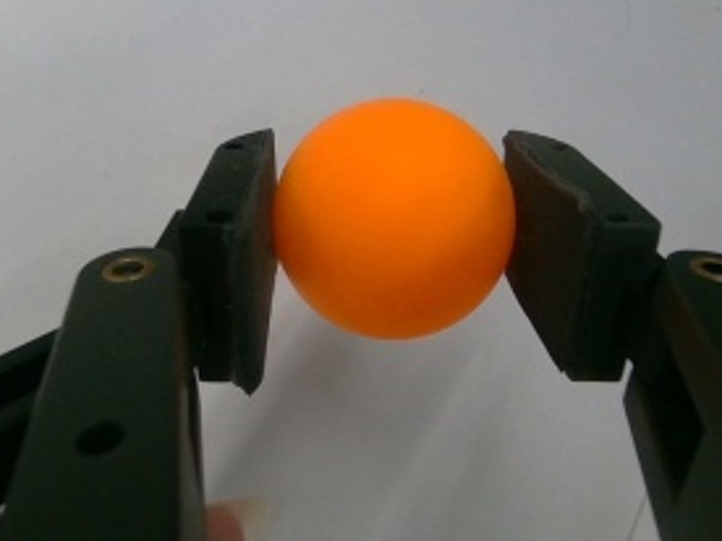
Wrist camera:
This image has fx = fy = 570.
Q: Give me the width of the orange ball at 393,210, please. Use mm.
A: About 40 mm
